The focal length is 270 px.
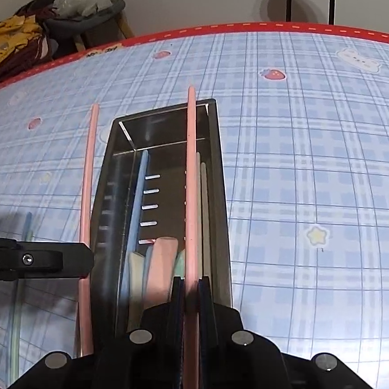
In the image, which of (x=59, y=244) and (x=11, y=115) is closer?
(x=59, y=244)

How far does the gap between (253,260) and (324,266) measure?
52mm

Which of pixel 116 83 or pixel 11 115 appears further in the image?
pixel 11 115

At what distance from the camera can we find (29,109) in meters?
0.407

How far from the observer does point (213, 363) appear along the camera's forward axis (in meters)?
0.068

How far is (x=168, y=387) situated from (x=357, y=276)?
0.159m

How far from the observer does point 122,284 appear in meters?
0.187

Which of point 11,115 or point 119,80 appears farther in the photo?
point 11,115

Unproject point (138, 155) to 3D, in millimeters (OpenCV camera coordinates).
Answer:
(-55, -39, 266)

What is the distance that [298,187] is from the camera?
213 millimetres

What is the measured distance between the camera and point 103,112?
0.332m

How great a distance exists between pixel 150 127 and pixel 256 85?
13.7 cm

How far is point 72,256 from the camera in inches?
5.18

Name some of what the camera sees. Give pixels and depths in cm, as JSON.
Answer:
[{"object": "steel utensil tray", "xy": [217, 202], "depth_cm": 17.2}]

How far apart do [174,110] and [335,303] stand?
0.201m

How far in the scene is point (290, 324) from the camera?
158mm

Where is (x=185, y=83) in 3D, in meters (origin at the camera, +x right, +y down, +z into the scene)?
(-0.011, -0.141, 0.326)

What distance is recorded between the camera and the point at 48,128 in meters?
0.348
